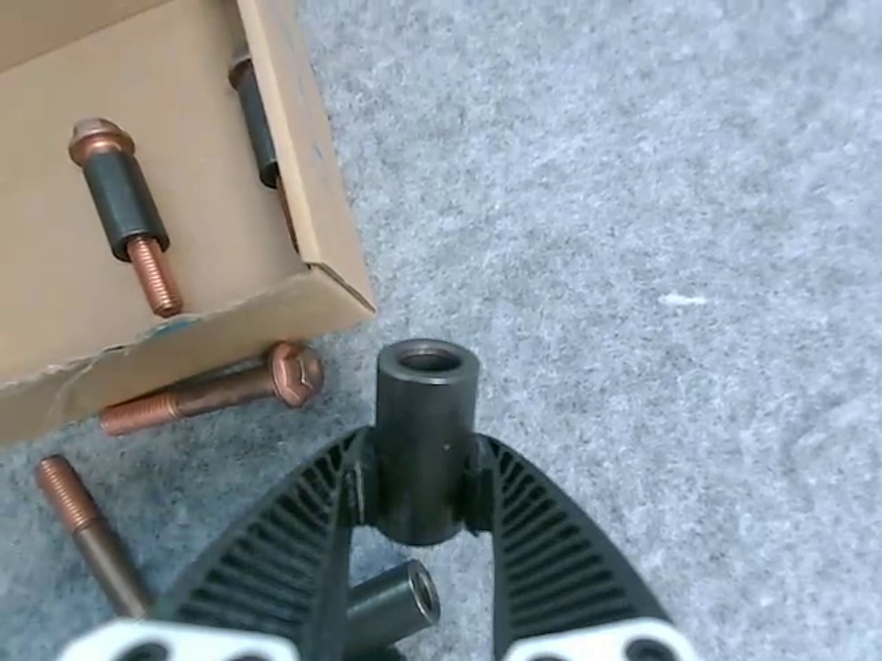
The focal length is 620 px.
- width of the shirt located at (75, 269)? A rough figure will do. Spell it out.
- No shirt in this image
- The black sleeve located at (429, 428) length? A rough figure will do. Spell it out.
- Four centimetres
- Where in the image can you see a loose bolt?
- (208, 391)
